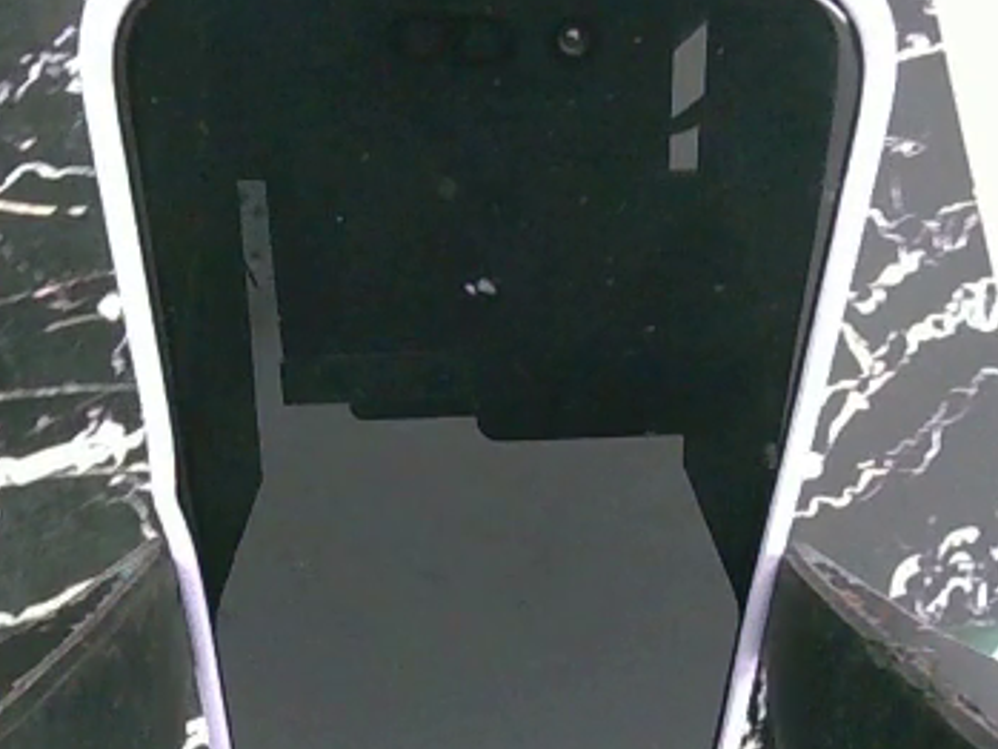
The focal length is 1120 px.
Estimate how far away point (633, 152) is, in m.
0.107
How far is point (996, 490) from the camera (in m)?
0.574
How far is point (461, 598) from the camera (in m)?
0.140
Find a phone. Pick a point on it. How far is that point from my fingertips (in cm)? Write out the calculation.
Where the fingertips would meet: at (481, 564), depth ≈ 14.9 cm
Phone: at (487, 190), depth ≈ 10.9 cm
Ahead = object depth - fingertip depth = 10.9 - 14.9 = -4.0 cm
Right of the fingertips ≈ 0.1 cm
Down from the fingertips ≈ -4.1 cm
Total distance = sqrt(ahead^2 + right^2 + down^2) = sqrt((-4.0)^2 + 0.1^2 + (-4.1)^2) = 5.7 cm
